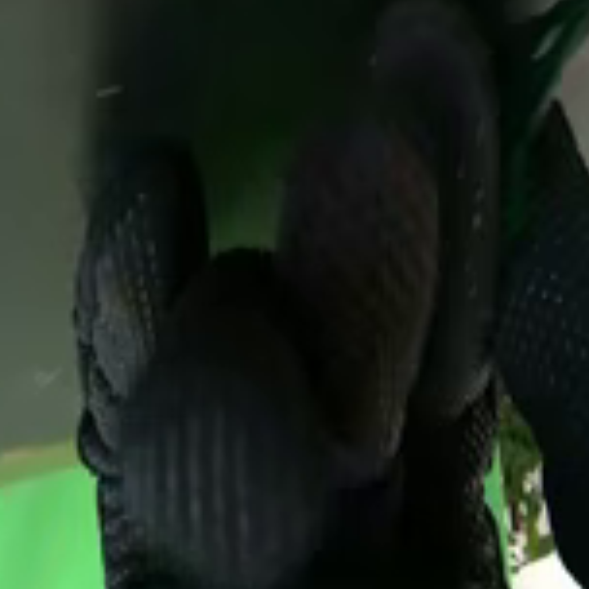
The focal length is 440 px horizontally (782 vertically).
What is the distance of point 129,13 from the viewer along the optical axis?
0.079 metres

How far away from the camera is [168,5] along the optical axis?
7.9cm

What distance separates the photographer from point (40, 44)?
0.080 meters

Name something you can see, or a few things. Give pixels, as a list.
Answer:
- glossy dark-green vessel (563, 29)

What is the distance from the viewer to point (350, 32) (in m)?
0.091

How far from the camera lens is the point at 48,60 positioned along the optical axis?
0.083 m

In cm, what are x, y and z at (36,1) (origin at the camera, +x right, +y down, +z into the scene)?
(-4.3, -2.7, 7.5)

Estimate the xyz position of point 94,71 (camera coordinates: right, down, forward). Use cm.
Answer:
(-3.8, -2.4, 8.6)

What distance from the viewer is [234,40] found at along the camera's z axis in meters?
0.087

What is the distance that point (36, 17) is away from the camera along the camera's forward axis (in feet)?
0.251

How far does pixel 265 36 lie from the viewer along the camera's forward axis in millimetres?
87
